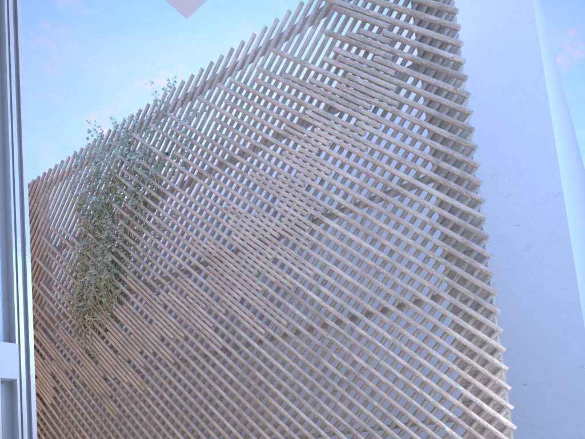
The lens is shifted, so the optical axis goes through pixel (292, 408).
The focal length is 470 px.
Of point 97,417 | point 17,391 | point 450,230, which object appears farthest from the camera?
point 97,417

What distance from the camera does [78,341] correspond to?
15.3 feet

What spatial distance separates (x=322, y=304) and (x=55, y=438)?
351cm

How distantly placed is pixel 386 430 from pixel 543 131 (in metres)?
2.58

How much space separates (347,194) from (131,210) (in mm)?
2167

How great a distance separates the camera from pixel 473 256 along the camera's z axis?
2.83 m

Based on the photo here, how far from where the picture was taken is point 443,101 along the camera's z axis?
2901 millimetres

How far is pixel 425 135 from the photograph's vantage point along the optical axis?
4.05 m

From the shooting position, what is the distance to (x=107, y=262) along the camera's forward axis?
4509mm

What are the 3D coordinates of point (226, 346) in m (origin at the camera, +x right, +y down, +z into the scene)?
(-0.52, -0.49, 3.71)

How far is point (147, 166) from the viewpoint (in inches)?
168

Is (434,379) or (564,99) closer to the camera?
(434,379)

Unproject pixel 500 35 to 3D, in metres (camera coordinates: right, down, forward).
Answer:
(1.63, -2.93, 3.69)

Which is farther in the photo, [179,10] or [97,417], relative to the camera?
[97,417]

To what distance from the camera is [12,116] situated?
2.29 meters

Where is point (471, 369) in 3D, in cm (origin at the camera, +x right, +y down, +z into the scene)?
(108, -24, 284)

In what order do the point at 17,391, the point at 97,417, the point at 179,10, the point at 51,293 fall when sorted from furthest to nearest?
the point at 51,293 > the point at 97,417 > the point at 179,10 > the point at 17,391

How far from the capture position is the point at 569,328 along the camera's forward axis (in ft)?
11.0

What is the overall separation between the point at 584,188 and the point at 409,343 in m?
4.87

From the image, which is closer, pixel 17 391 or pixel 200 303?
pixel 17 391

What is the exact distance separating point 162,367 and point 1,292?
74.8 inches

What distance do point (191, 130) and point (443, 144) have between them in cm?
221

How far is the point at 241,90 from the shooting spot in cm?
382
